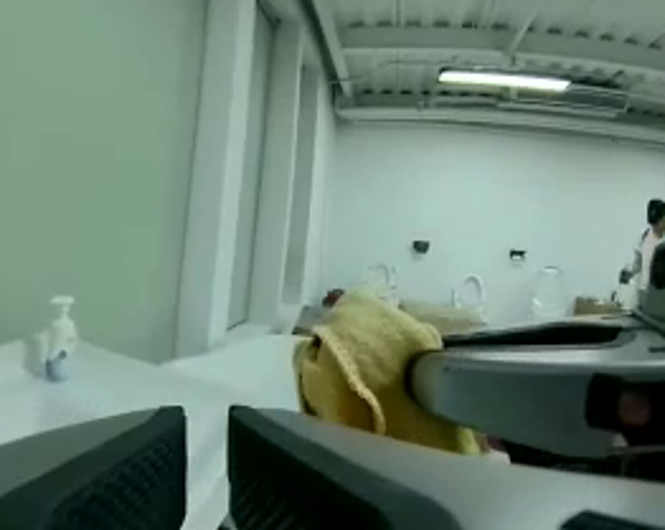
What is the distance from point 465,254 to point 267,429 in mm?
4388

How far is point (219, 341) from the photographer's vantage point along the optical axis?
5.503 feet

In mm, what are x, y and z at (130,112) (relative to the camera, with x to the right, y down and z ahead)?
(-625, -492, 1048)

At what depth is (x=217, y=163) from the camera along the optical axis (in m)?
1.50

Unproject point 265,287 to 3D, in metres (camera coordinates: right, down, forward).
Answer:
(-0.429, 0.154, 2.512)

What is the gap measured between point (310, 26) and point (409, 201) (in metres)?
2.15

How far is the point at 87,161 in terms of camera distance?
0.89 metres

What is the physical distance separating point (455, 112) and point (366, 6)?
1568 mm

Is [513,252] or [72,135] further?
[513,252]

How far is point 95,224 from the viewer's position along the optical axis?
0.97 metres

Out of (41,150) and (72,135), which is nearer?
(41,150)

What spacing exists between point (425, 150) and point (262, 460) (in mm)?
4360

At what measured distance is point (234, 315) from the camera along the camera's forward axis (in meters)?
2.34

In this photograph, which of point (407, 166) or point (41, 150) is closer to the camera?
point (41, 150)

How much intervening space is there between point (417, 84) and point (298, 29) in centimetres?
178.7

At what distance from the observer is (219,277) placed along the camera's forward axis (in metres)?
1.59

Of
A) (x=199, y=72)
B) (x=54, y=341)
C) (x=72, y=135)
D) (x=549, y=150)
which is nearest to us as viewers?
(x=54, y=341)

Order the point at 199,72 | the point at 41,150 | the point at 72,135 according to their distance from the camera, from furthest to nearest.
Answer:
1. the point at 199,72
2. the point at 72,135
3. the point at 41,150

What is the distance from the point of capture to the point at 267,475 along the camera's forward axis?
0.09 metres

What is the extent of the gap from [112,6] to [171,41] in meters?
0.35

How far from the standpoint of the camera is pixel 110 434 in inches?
3.20

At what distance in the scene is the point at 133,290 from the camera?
120.5 centimetres

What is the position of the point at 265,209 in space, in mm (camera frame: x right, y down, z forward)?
(-424, -360, 2465)
